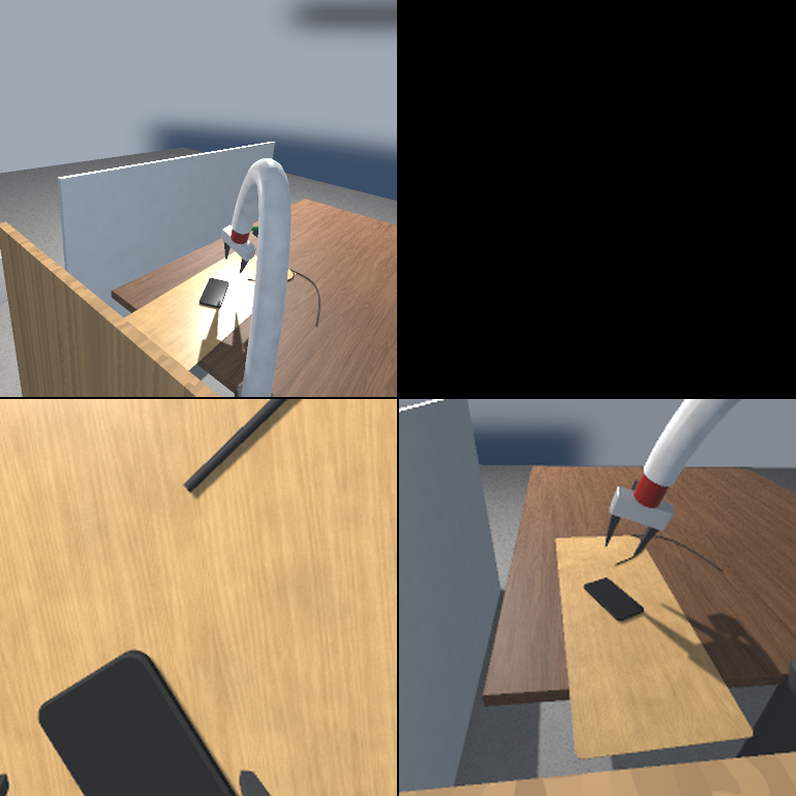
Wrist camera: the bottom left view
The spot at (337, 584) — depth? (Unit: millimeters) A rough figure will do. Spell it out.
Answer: One hundred eighty-seven millimetres.
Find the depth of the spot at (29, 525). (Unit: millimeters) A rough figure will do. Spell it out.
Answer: Two hundred eleven millimetres.
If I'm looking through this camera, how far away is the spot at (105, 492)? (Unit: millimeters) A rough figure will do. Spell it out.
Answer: Two hundred one millimetres.
